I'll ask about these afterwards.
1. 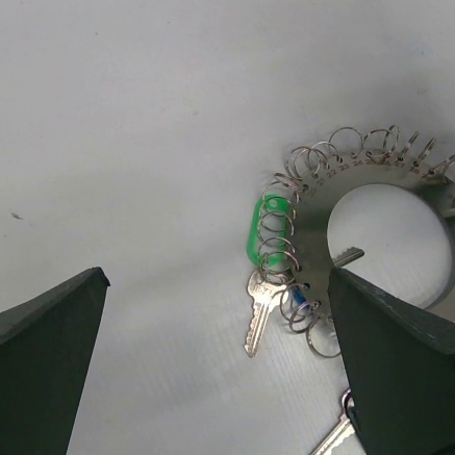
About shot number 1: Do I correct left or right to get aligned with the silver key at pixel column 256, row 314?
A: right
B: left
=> A
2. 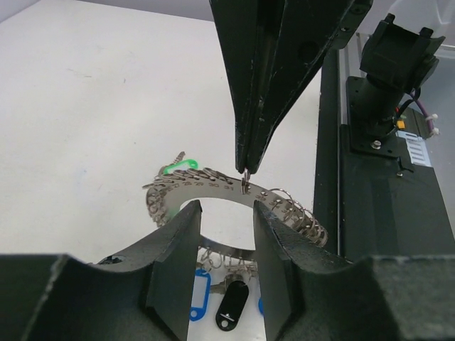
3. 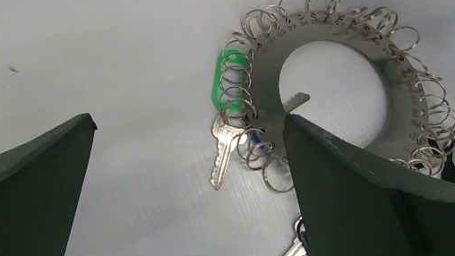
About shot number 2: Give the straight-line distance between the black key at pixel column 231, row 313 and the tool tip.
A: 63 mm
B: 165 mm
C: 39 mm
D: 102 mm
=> B
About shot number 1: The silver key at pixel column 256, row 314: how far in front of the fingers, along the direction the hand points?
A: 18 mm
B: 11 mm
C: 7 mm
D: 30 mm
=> D
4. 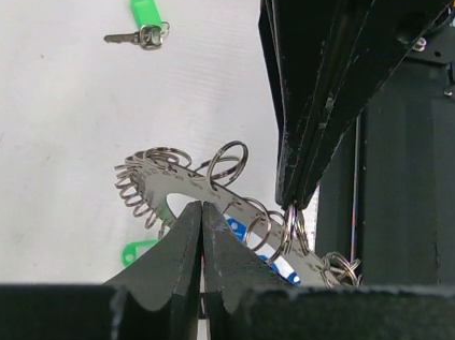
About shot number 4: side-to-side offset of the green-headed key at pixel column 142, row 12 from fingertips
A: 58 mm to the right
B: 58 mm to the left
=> B
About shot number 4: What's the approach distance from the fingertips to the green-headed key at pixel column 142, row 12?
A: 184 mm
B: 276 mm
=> B
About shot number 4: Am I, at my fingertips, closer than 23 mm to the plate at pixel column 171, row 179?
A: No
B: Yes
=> A
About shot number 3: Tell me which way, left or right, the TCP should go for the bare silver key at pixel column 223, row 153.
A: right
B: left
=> A
